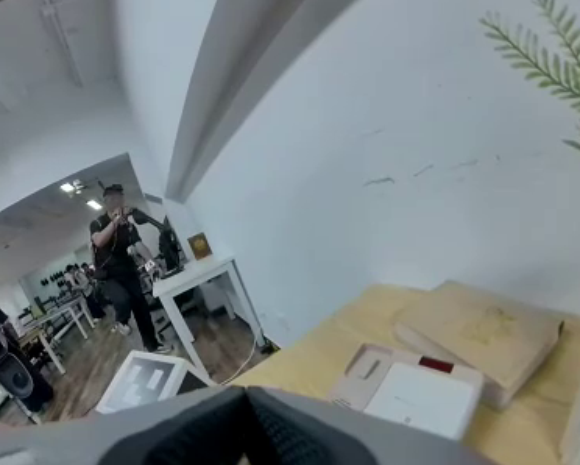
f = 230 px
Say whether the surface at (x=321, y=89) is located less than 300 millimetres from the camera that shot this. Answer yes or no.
no

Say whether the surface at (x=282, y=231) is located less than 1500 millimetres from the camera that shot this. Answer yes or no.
yes

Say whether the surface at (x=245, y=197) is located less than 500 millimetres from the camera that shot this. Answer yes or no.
no

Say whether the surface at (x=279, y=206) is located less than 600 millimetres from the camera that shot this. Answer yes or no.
no

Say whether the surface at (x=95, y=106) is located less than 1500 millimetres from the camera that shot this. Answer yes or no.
no

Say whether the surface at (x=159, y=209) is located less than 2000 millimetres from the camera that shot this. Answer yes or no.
no

